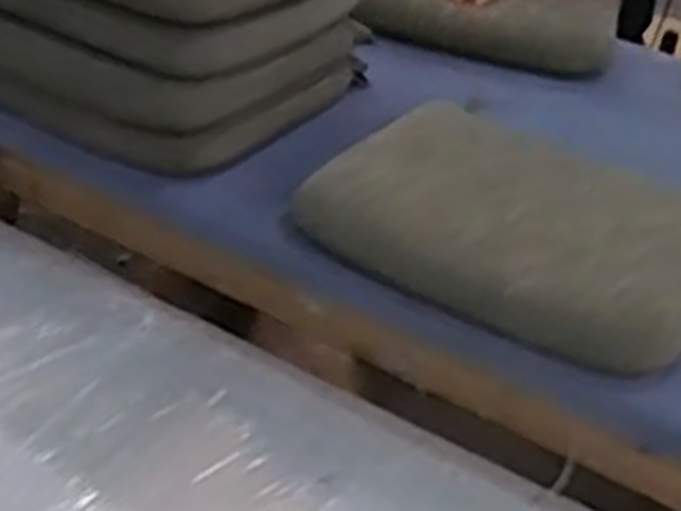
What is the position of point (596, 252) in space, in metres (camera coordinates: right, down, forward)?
(0.270, -0.005, 1.291)

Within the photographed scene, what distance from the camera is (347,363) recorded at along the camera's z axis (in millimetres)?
2397

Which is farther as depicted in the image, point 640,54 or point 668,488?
point 640,54

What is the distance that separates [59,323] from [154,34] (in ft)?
1.240

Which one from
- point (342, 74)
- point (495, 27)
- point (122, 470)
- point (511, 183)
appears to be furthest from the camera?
point (495, 27)

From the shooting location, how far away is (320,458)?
1.251m

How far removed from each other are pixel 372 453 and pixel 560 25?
2.955ft

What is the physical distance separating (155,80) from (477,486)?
2.025 ft

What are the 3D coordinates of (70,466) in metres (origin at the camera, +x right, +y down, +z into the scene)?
(-0.274, 0.215, 1.176)

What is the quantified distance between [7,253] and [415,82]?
67.1 centimetres

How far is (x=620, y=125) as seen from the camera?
5.819 feet

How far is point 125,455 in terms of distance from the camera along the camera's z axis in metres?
1.206

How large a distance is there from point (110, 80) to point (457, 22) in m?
0.664

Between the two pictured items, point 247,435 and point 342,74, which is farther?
point 342,74

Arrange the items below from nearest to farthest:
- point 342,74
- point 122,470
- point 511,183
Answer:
1. point 122,470
2. point 511,183
3. point 342,74

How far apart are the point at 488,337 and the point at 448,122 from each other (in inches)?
13.28

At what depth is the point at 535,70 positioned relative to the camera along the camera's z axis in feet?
6.143

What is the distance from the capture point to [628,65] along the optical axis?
191.7 centimetres

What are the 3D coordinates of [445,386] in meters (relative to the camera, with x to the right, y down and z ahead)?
(0.116, 0.148, 1.360)

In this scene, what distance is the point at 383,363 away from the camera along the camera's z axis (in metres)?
1.406

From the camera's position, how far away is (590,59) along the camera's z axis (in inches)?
74.44

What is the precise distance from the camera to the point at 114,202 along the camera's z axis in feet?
4.994

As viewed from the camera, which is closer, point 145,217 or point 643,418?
point 643,418
